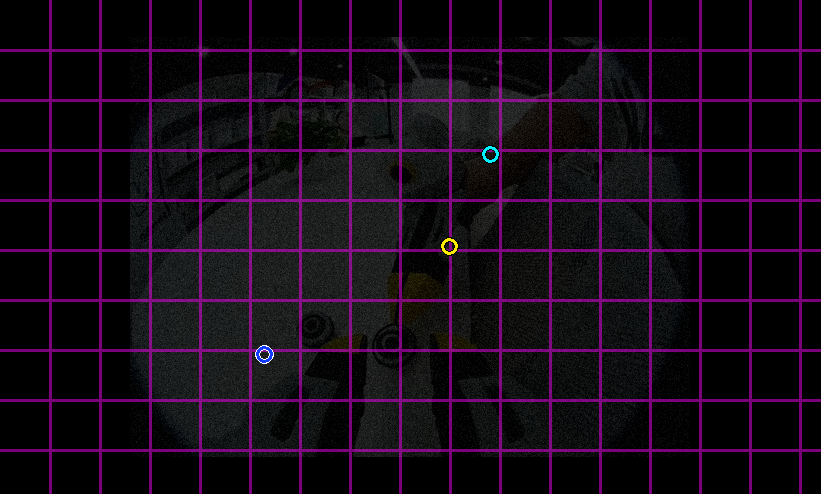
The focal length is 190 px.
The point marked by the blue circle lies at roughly 14.5 centimetres from the camera.
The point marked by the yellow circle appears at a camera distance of 14.7 centimetres.
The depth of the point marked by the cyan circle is 20.2 centimetres.
